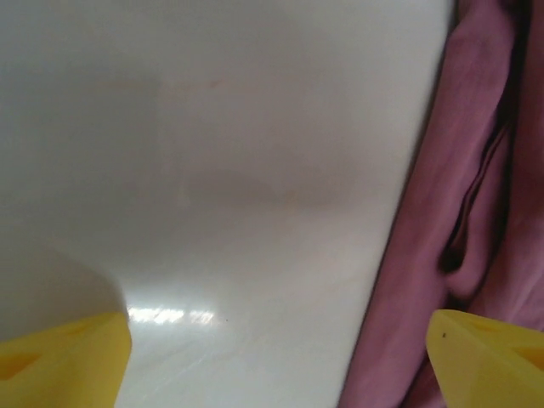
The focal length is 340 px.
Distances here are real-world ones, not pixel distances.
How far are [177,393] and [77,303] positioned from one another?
0.05m

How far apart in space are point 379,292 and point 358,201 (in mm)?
42

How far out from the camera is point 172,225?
0.10 metres

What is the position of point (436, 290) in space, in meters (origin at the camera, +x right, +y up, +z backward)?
(0.075, -0.040, -0.152)

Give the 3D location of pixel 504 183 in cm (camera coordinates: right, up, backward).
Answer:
(10.5, 0.9, -15.0)

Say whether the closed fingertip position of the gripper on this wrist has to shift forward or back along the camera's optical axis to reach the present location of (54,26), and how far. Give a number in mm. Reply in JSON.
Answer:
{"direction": "back", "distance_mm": 20}

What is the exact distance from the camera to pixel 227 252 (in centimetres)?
10.7

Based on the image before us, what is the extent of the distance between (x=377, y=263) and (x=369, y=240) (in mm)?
13

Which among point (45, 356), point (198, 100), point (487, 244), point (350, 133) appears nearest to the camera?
point (45, 356)

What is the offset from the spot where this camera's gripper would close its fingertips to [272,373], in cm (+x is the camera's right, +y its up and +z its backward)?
(-0.2, -3.1, -3.4)

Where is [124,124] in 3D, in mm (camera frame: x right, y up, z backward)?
(-38, 20, -85)

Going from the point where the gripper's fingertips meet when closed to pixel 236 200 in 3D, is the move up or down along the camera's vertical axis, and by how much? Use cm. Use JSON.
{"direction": "up", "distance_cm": 3.6}

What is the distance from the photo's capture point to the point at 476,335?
0.242 ft

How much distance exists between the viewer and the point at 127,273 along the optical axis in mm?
94

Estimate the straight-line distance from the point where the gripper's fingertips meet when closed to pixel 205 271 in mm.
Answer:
29

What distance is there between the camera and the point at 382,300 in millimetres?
140

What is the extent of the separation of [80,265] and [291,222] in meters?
0.06

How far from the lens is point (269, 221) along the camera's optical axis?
110 millimetres

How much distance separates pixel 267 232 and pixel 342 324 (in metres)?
0.06

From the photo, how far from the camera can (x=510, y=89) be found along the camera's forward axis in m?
0.14

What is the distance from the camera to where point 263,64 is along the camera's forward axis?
0.317 feet

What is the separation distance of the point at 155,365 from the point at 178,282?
2.9cm

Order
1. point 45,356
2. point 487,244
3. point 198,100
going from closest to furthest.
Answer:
point 45,356, point 198,100, point 487,244

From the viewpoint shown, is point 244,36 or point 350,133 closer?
point 244,36

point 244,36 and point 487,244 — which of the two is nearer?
point 244,36

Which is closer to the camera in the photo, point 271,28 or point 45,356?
point 45,356

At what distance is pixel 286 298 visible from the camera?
0.12 metres
